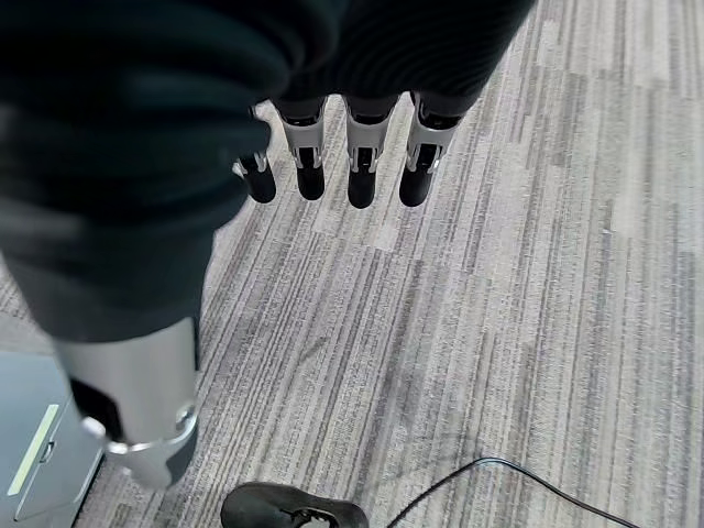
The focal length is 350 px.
(1) For this image, determine the depth of pixel (x=641, y=149).
Solution: 59.3 centimeters.
(2) Depth of pixel (x=265, y=285) from the viewer?
Solution: 54.5 centimeters.
(3) Please compute the straight-line distance between pixel (x=48, y=510) and pixel (x=414, y=57).
Solution: 52.5 centimeters.
(4) How much more distant than pixel (x=216, y=474) is pixel (x=536, y=26)?
Solution: 23.6 centimeters.
(5) How far is pixel (x=48, y=510) from me, looking through this camera?
Solution: 36.6 centimeters.
(6) what is distance of pixel (x=178, y=449) to the camera
Solution: 7.8 centimeters.
(7) I need the actual distance from pixel (x=178, y=449) to pixel (x=536, y=26), not the on-screen one.
Solution: 93.5 centimeters.
